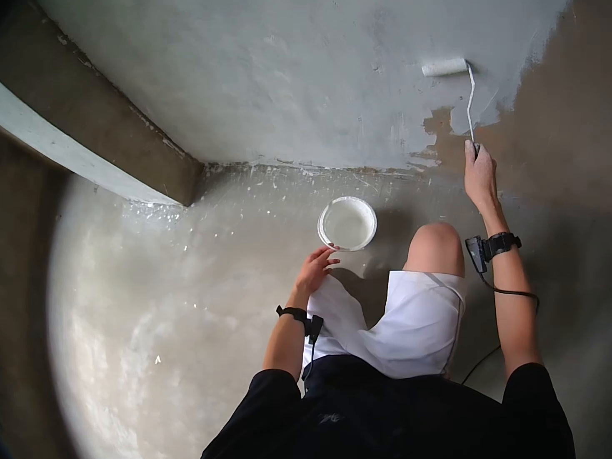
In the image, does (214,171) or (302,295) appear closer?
(302,295)

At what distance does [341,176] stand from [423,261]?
0.671m

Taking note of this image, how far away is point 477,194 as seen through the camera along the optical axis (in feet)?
1.281

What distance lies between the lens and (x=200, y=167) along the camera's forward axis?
114.5cm

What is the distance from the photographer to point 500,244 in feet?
1.168

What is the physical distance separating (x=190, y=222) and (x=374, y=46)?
1.041 meters

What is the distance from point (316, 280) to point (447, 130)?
572mm

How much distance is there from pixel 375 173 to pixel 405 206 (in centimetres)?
17.9

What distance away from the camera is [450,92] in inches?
18.36

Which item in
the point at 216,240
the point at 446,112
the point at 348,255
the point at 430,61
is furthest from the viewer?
the point at 216,240

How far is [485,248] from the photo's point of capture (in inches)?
15.25

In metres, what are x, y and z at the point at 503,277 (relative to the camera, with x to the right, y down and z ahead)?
(0.339, 0.085, 0.341)

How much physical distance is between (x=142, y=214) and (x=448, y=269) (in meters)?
1.417

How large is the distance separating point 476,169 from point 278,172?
2.686 feet

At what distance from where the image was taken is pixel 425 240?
416 mm

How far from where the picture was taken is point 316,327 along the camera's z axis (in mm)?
601

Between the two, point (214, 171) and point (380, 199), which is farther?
point (214, 171)

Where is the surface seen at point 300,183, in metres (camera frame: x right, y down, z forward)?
(-0.023, -0.187, 1.044)

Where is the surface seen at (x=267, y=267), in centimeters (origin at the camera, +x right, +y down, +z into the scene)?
(-15.1, 15.0, 99.2)

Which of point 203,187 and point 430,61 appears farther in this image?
point 203,187

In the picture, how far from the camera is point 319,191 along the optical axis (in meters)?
1.024

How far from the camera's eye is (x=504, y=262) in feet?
1.136

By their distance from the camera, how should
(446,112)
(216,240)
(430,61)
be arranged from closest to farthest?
1. (430,61)
2. (446,112)
3. (216,240)
